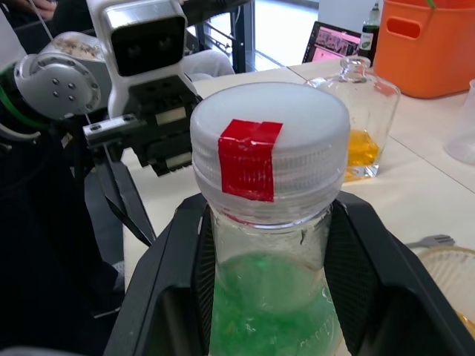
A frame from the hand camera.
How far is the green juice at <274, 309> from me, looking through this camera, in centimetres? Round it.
Looks like 9 centimetres.
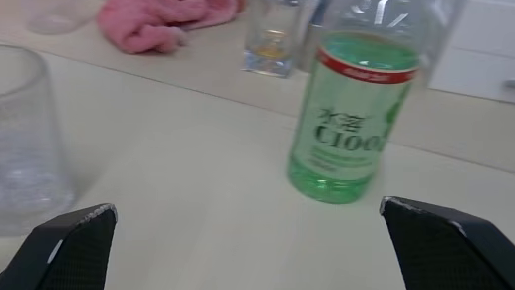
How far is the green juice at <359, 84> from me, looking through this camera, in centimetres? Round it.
Looks like 23 centimetres.
